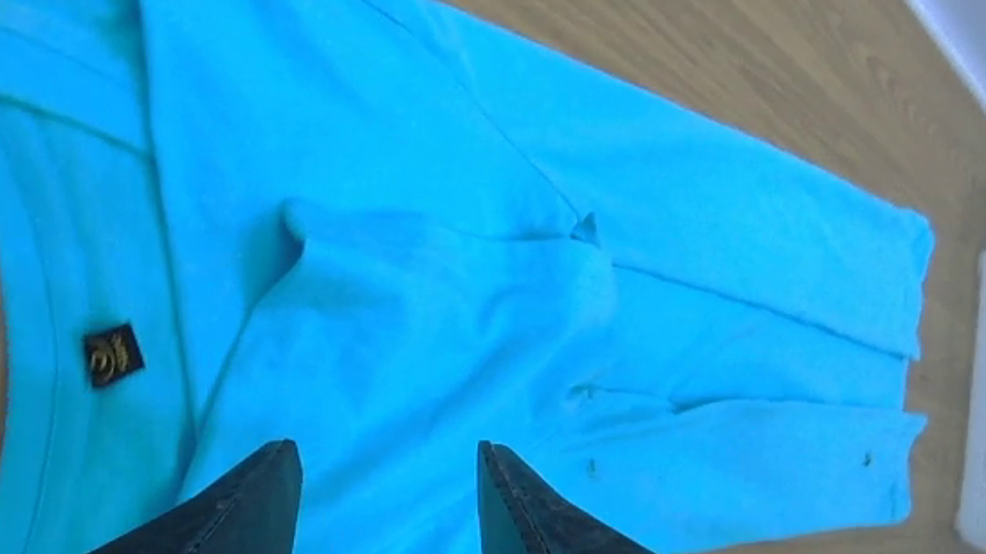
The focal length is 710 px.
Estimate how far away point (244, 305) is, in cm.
23.5
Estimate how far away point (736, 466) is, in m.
0.412
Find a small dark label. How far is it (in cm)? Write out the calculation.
Location: (114, 358)
Endpoints: (87, 364), (137, 348)
Size in the image = √((137 − 87)² + (364 − 348)²) = 52 px
True size ≈ 1.5 cm
Distance from the camera = focal length × true size ÷ size in the image = 710 × 1.5 ÷ 52 = 20.5 cm
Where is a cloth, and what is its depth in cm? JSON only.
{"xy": [386, 233], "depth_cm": 26.1}
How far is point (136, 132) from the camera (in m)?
0.213
